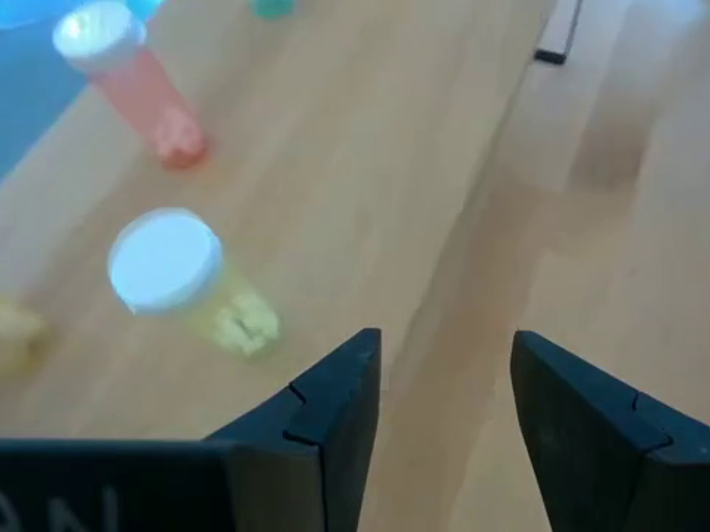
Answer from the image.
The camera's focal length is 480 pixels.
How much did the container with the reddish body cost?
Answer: Can't tell from the photo.
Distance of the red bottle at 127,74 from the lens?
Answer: approximately 18.3 centimeters
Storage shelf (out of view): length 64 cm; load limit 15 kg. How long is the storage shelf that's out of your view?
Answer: The storage shelf is 64 cm long.
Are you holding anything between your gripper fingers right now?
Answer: No, there is nothing between my gripper fingers.
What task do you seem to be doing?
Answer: Possibly picking up small lidded containers.
